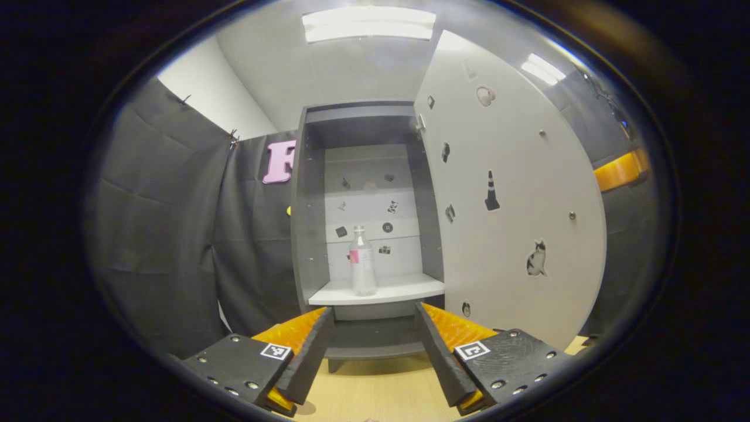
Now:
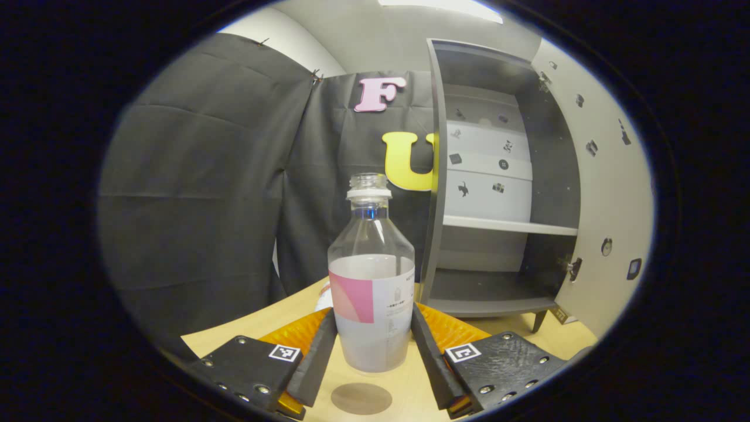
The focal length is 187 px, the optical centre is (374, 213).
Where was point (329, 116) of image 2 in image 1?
[242, 189]
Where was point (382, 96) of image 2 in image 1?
[286, 164]
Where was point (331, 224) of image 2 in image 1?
[258, 290]
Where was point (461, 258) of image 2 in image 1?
[358, 316]
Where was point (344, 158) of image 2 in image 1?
[258, 233]
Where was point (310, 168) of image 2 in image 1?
[232, 242]
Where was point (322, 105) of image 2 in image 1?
[236, 175]
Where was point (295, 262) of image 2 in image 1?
[240, 321]
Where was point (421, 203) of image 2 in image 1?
hidden
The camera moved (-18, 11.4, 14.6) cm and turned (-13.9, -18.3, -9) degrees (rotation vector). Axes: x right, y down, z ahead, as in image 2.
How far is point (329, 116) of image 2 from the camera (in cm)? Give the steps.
In image 1: (242, 189)
Lens distortion: too large to triangulate
Depth by eye: about 94.0 cm
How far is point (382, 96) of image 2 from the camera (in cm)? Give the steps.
In image 1: (286, 164)
Lens distortion: too large to triangulate
Depth by eye: about 88.6 cm
